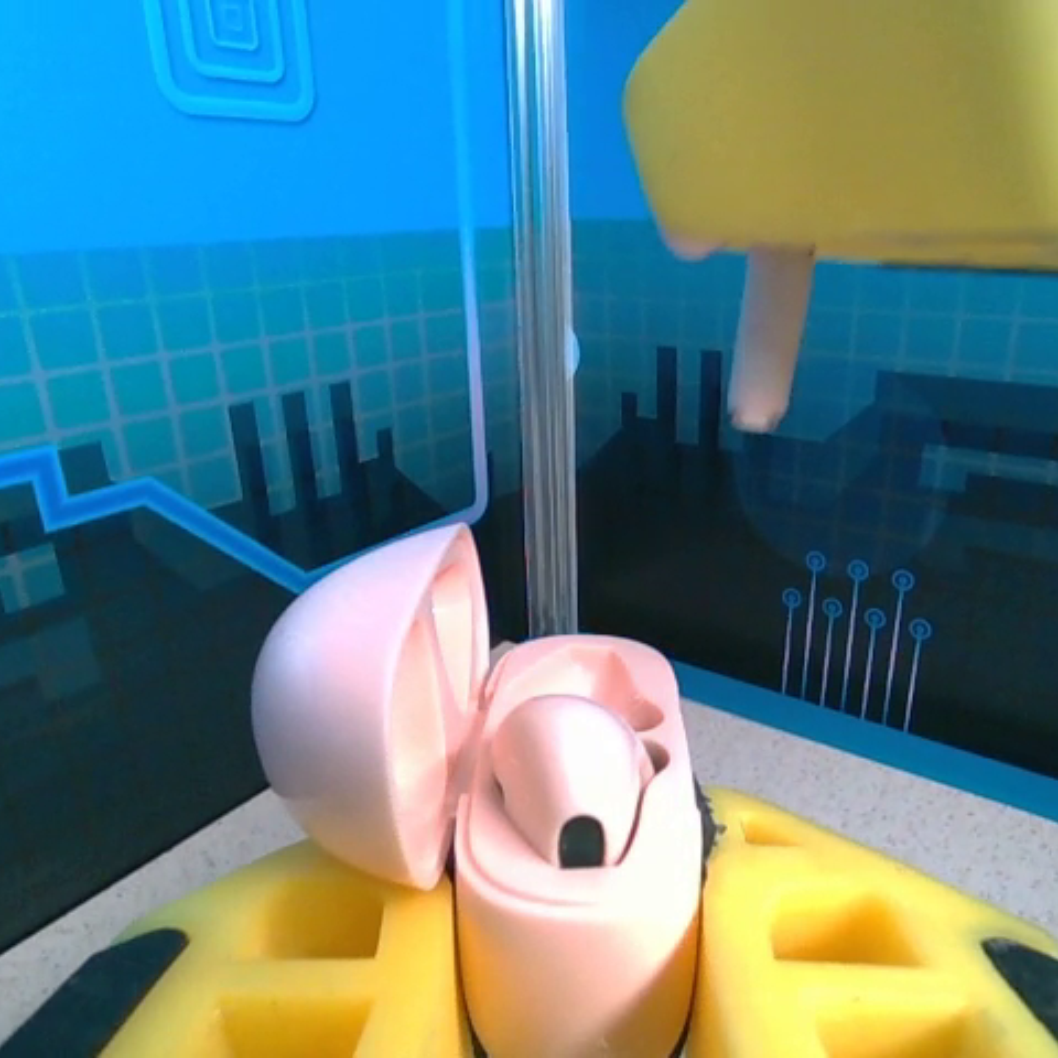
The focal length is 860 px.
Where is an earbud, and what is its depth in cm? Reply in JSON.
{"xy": [571, 765], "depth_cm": 6.5}
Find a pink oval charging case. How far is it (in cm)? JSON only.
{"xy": [380, 704], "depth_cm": 6.1}
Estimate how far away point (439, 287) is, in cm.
71.6
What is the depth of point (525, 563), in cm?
87.9
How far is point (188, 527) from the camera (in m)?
0.575
